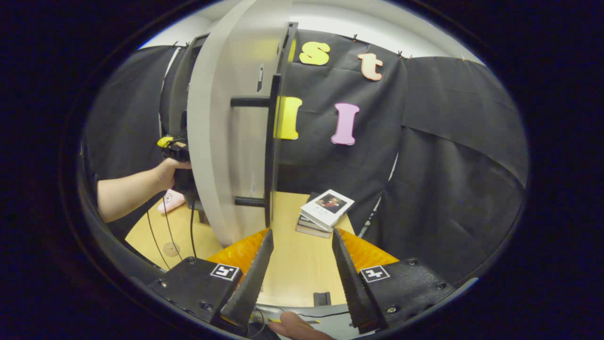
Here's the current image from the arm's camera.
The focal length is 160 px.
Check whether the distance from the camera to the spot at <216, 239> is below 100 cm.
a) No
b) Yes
b
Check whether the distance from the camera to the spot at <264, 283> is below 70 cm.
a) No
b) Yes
b
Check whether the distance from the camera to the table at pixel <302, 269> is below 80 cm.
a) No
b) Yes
b
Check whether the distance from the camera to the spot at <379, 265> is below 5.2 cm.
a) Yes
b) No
b
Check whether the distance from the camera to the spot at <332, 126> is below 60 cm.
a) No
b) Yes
a
